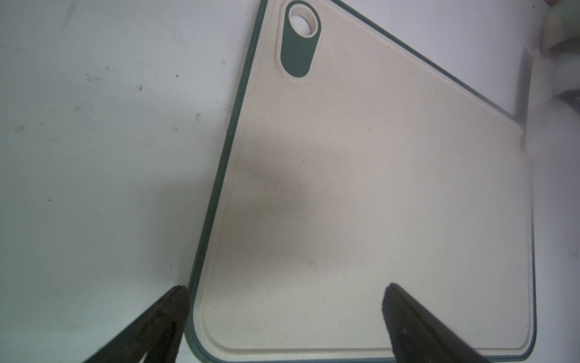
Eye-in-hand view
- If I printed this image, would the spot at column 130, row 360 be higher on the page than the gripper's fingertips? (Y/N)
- N.
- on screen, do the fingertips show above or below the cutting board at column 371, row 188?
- In the photo, the fingertips are below the cutting board at column 371, row 188.
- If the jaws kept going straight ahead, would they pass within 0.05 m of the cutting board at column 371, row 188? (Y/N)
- N
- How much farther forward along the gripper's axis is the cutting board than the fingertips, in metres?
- 0.098 m more.
